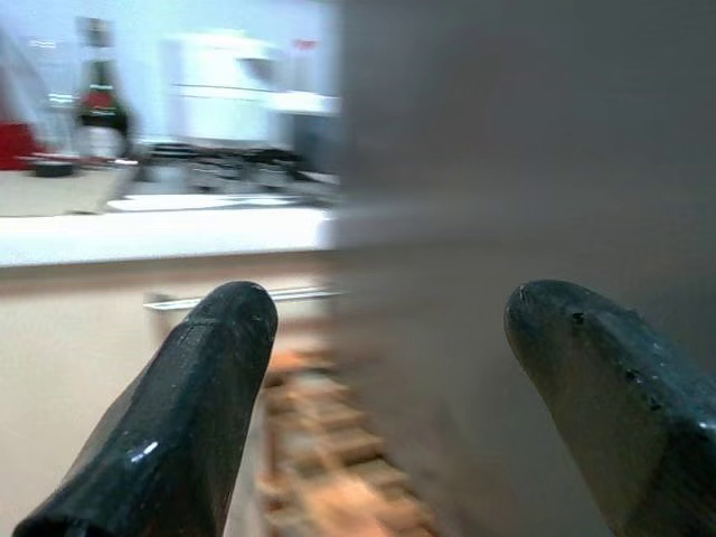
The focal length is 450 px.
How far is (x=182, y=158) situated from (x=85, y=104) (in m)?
0.197

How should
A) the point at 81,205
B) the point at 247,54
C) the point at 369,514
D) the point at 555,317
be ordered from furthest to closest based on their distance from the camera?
1. the point at 247,54
2. the point at 81,205
3. the point at 369,514
4. the point at 555,317

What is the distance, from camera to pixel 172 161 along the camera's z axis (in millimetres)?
782

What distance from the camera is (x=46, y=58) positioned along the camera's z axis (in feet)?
2.574

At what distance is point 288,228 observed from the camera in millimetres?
513

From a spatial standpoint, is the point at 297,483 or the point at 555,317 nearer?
the point at 555,317

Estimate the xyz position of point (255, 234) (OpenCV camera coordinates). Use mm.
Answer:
(-113, -31, 503)

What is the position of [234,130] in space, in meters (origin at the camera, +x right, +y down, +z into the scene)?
(-0.220, -0.236, 0.810)

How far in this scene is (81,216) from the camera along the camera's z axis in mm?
461

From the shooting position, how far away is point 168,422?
5.7 centimetres

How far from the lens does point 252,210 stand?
51.7 centimetres

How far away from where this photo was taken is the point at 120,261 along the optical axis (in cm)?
46.8

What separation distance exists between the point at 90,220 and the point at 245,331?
0.448m

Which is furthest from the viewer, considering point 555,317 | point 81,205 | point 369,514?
point 81,205

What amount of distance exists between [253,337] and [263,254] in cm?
44.1

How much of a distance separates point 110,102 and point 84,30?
120 millimetres

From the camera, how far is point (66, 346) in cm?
47.5

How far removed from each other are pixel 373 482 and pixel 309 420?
101mm

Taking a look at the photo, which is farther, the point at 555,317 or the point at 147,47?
the point at 147,47

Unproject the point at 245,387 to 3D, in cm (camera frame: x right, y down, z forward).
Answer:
(-2.0, 2.2, 8.2)

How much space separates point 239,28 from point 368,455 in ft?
2.681

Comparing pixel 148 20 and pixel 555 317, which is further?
pixel 148 20

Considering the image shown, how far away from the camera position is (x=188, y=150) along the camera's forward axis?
0.810 metres
